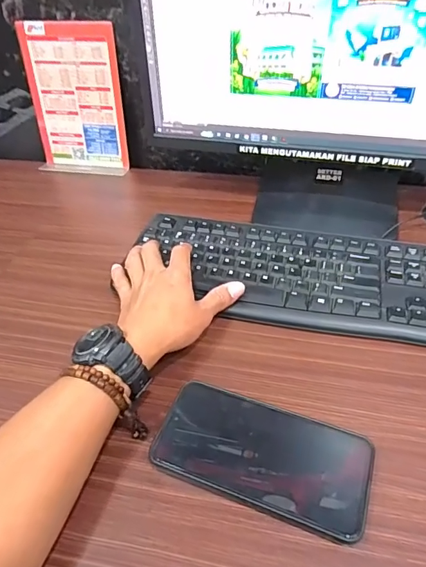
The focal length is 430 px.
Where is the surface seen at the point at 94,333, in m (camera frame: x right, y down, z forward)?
(-0.098, 0.041, 0.356)

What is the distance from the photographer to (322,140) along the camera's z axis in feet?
1.75

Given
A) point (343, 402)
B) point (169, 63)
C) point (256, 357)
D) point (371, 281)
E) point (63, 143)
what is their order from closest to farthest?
point (343, 402)
point (256, 357)
point (371, 281)
point (169, 63)
point (63, 143)

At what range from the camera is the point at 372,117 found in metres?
0.50

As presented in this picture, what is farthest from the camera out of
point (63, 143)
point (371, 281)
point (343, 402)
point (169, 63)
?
point (63, 143)

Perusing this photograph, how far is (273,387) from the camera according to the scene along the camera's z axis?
1.250 ft

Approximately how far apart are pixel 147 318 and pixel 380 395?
21.3cm

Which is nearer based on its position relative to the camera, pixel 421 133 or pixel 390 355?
pixel 390 355

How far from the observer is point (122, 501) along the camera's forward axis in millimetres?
320

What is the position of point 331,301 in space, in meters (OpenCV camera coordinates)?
(0.120, 0.019, 0.436)

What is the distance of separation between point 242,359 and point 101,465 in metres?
0.15

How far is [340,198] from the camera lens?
58.7cm

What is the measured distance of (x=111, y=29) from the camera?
61.1cm

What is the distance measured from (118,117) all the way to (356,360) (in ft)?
1.70

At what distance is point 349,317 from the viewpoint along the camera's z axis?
426 millimetres

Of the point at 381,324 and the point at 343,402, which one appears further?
the point at 381,324

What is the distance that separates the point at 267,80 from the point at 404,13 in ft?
0.50

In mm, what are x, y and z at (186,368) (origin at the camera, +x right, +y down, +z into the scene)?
(-25, 81, 406)

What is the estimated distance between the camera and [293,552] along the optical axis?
0.945 ft

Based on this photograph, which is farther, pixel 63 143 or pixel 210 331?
pixel 63 143

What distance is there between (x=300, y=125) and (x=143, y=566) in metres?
0.48

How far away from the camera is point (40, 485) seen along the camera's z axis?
0.28 meters

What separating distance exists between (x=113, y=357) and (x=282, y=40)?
0.40 metres
